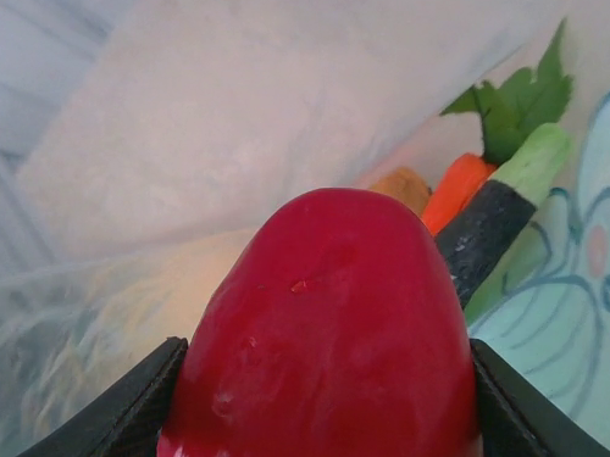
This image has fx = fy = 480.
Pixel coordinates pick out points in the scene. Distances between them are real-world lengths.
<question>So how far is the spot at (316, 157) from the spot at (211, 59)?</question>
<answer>0.148 meters</answer>
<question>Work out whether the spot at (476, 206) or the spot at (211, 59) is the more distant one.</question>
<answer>the spot at (211, 59)</answer>
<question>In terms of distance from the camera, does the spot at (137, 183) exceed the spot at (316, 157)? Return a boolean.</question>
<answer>true</answer>
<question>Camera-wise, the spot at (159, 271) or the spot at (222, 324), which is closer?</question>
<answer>the spot at (222, 324)</answer>
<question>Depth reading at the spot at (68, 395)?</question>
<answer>0.406 meters</answer>
